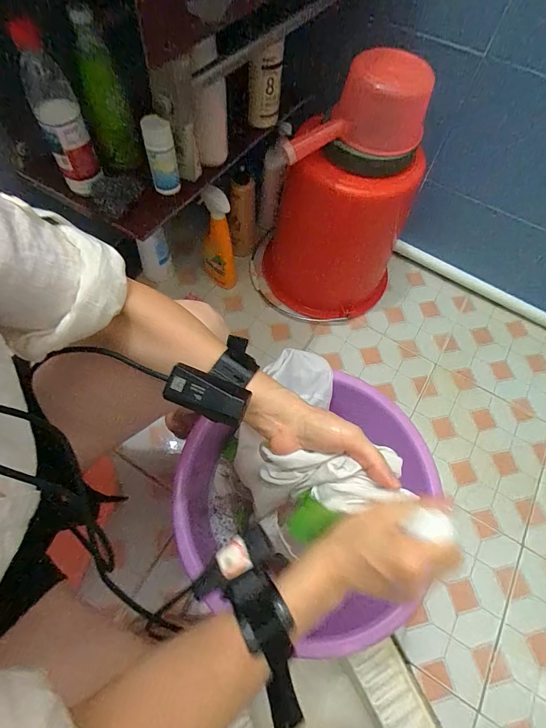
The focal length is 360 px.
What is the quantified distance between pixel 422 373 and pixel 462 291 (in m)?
0.317

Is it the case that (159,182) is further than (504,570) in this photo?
No

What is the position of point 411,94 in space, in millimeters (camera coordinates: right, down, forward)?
(243, -473, 635)

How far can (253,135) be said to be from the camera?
796 millimetres

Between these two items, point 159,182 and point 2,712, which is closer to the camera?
point 2,712

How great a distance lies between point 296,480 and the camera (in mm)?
342

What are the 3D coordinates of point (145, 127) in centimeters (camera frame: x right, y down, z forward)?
(-20.2, -37.3, 57.1)

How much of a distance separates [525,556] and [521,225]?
760 mm

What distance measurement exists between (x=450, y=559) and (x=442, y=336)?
2.669 ft

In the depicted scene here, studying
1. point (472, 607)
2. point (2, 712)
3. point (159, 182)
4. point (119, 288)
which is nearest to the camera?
point (2, 712)

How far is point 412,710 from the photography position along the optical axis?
63.5cm

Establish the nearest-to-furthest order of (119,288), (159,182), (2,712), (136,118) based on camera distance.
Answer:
(2,712)
(119,288)
(136,118)
(159,182)

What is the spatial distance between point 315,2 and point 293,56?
0.407ft

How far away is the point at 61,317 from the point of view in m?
0.283

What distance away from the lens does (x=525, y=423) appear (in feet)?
2.910

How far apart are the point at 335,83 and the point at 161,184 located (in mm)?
395

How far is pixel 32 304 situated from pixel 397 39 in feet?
2.261

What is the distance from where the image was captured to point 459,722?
62.4cm

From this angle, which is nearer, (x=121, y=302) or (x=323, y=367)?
(x=121, y=302)

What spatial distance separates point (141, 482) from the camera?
0.763m

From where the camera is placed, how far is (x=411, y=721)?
0.628 m

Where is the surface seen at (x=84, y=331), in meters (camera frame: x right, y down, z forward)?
(-0.161, -0.027, 0.308)

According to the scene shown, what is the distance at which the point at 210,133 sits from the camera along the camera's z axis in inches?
24.60
